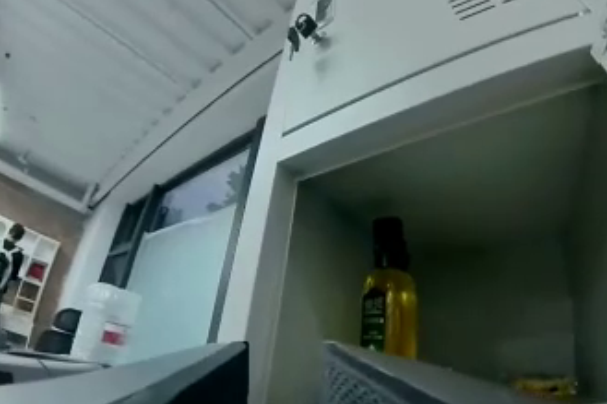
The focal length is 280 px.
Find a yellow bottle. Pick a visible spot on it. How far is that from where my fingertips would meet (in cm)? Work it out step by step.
Where the fingertips would meet: pixel (260, 335), depth ≈ 10.7 cm
Yellow bottle: pixel (386, 288), depth ≈ 25.8 cm
Forward = object depth − fingertip depth = 25.8 − 10.7 = 15.1 cm
Right of the fingertips ≈ 11.5 cm
Down from the fingertips ≈ 3.0 cm
Distance = √(forward² + right² + down²) = √(15.1² + 11.5² + 3.0²) = 19.2 cm
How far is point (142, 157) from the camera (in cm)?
272.6
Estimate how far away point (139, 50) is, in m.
1.837
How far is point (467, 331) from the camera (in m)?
0.382
